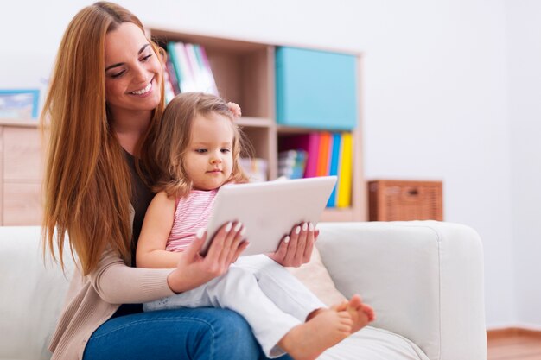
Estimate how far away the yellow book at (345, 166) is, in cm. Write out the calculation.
Endpoints: (347, 132), (343, 208)
Actual size ≈ 35.0 cm
Size in pixels = √((347 - 343)² + (208 - 132)²) = 76 px
Focal length ≈ 660 px
Depth = focal length × actual size / size in pixels = 660 × 35.0 / 76 = 303.9 cm
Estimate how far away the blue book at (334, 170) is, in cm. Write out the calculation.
Endpoints: (337, 133), (330, 207)
Actual size ≈ 33.8 cm
Size in pixels = √((337 - 330)² + (207 - 133)²) = 74 px
Depth = focal length × actual size / size in pixels = 660 × 33.8 / 74 = 301.5 cm
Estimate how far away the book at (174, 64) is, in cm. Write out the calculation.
Endpoints: (169, 42), (179, 92)
Actual size ≈ 20.7 cm
Size in pixels = √((179 - 169)² + (92 - 42)²) = 51 px
Depth = focal length × actual size / size in pixels = 660 × 20.7 / 51 = 267.9 cm
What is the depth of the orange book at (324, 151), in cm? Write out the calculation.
Endpoints: (326, 132), (322, 176)
Actual size ≈ 19.9 cm
Size in pixels = √((326 - 322)² + (176 - 132)²) = 44 px
Depth = focal length × actual size / size in pixels = 660 × 19.9 / 44 = 298.5 cm
